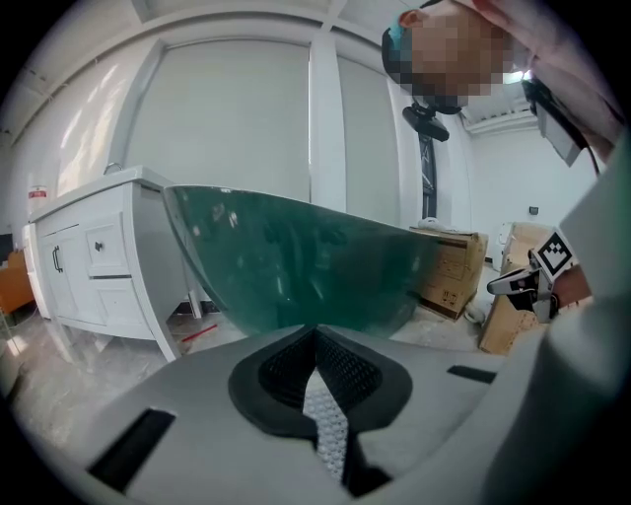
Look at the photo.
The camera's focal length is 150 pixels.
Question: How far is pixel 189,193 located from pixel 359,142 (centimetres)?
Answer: 148.3

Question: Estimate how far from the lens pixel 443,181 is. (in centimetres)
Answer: 161.6

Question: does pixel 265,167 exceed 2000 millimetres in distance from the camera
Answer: No

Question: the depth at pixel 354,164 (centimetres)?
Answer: 120.1

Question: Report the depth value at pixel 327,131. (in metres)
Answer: 0.937

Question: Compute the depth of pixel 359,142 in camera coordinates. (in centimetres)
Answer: 117.7

